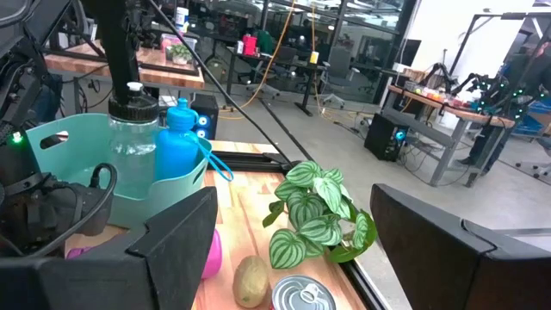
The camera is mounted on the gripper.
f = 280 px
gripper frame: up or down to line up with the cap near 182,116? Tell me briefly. Move the gripper down.
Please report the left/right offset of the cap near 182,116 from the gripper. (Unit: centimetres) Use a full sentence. The left/right displacement of the cap near 182,116 relative to the tool tip is 16.0 centimetres to the left.
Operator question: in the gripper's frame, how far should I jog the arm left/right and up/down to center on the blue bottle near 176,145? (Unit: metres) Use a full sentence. Move the gripper 0.172 metres to the left and 0.093 metres down.
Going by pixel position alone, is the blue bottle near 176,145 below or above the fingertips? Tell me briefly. In the image, the blue bottle near 176,145 is above the fingertips.
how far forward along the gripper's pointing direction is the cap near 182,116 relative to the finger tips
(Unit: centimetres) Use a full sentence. The remaining forward travel before the fingers are even with the cap near 182,116 is 35.3 centimetres.
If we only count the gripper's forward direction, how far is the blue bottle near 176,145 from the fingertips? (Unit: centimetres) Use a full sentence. The forward distance from the fingertips along the gripper's axis to the blue bottle near 176,145 is 34.4 centimetres.
